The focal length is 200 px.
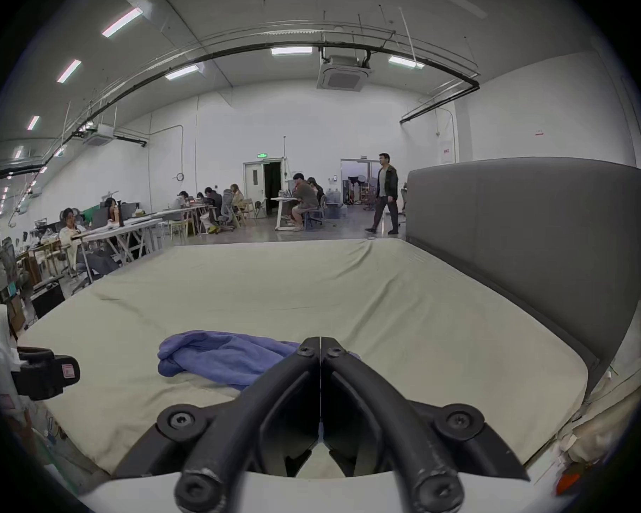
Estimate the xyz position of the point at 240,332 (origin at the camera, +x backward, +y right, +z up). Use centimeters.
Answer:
(-46.7, -20.5, -19.7)

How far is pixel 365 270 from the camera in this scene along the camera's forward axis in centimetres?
86.1

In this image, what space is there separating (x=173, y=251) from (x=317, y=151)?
641.8 centimetres

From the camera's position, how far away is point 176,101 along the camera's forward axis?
4.986 m

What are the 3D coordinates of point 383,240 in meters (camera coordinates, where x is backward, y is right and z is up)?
(-1.363, 0.441, 0.110)

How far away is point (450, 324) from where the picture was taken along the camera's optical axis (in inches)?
18.03

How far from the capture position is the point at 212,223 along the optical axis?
4396mm

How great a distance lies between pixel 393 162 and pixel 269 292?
25.170 feet

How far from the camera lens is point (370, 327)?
1.601ft

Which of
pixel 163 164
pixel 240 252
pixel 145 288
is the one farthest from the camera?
pixel 163 164

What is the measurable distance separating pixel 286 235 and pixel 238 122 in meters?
5.212

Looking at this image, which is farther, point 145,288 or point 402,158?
point 402,158

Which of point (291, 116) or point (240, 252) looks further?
point (291, 116)

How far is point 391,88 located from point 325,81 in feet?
15.878

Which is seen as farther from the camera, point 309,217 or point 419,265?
point 309,217

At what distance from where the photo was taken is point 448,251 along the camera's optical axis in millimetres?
891

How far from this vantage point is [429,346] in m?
0.397

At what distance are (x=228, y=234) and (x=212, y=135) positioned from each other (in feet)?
14.815

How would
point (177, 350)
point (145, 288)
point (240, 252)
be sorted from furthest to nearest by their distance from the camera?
1. point (240, 252)
2. point (145, 288)
3. point (177, 350)

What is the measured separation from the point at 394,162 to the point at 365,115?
208.0cm

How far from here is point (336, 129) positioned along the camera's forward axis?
6.209m

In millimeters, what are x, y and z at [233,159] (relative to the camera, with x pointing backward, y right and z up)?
(-6185, -3108, 3436)

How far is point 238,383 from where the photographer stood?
11.67 inches
